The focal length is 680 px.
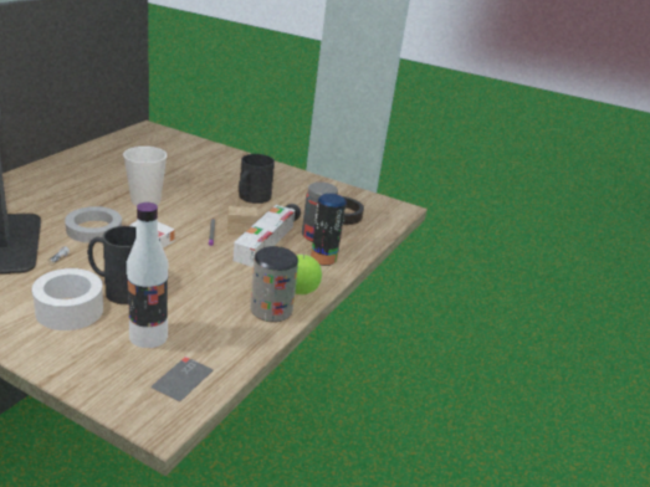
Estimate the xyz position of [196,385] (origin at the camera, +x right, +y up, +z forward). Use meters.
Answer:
(-0.186, -0.207, 0.980)

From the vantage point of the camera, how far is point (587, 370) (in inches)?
88.77

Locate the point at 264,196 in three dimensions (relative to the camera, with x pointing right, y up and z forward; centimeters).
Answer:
(-13.6, 10.4, 151.9)

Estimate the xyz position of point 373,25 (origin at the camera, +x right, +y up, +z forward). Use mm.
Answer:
(196, 893, 2837)

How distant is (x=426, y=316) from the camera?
241.1 cm

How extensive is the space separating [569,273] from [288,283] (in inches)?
77.84

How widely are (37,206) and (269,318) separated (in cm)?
60.5

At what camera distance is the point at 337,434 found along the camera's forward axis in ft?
6.09

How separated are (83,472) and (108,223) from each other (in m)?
0.67

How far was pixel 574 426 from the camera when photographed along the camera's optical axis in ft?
6.61

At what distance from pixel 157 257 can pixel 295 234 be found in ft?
1.57

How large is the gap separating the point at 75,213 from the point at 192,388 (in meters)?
0.55

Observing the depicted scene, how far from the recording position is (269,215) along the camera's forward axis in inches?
54.60

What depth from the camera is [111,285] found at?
111.4cm

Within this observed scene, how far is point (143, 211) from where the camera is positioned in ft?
3.09

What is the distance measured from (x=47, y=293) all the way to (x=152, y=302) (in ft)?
0.71

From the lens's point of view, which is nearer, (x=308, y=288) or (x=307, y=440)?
(x=308, y=288)

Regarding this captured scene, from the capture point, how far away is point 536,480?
1.81 metres

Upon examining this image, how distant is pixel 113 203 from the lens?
1.44 m
